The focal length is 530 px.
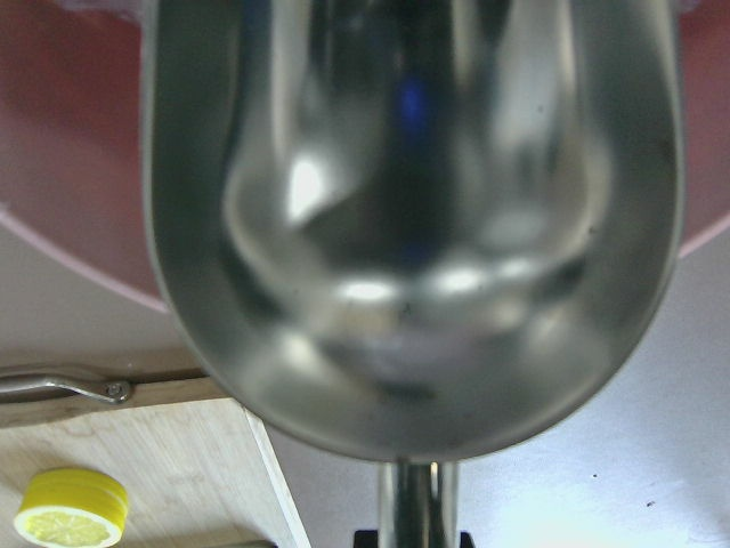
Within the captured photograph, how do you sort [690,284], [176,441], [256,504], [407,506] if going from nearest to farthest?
[407,506], [690,284], [176,441], [256,504]

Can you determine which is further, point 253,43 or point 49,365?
point 49,365

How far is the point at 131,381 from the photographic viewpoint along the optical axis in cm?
28.7

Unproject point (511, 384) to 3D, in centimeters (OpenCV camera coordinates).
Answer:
(3.1, 2.4, 11.4)

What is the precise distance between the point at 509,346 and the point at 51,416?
26.5 cm

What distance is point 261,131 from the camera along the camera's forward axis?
0.370 ft

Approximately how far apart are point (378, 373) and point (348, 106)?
0.187ft

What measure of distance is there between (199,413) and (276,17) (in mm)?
225

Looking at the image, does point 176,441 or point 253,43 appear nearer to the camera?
point 253,43

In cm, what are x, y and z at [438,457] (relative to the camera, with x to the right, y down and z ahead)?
(1.5, 3.8, 10.9)

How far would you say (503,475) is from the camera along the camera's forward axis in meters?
0.369

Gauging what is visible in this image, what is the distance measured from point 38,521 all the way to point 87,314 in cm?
14.1

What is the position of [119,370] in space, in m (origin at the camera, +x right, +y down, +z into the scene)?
(-0.131, 0.052, 0.281)

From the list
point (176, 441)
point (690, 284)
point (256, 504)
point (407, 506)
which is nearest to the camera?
point (407, 506)

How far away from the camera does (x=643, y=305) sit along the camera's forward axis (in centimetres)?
12.6

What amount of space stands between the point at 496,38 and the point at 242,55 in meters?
0.053

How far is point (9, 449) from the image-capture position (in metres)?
0.290

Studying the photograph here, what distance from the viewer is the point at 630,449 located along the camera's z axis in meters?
0.358

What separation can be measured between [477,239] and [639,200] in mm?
39

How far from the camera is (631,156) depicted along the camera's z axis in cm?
11.7

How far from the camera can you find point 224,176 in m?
0.111

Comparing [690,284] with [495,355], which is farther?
[690,284]

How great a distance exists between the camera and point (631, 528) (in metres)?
0.435
